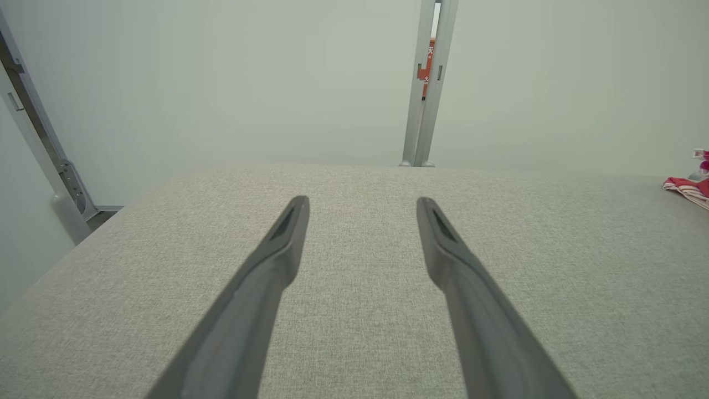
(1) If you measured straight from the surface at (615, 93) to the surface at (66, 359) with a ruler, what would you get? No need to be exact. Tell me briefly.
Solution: Just about 1124 mm.
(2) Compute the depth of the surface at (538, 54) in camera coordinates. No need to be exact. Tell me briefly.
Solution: 653 mm, roughly.
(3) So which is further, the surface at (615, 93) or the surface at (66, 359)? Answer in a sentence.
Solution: The surface at (615, 93), it's more distant.
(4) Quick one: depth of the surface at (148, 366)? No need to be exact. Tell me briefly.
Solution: About 181 mm.
